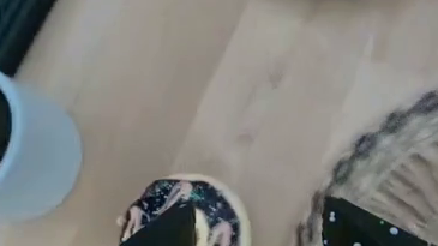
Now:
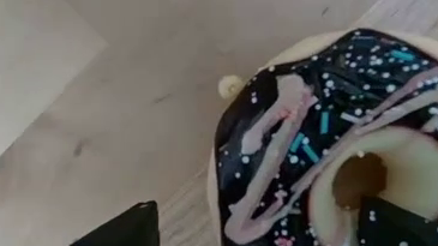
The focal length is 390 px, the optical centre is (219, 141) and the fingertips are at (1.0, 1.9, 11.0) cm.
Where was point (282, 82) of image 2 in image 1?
[131, 210]
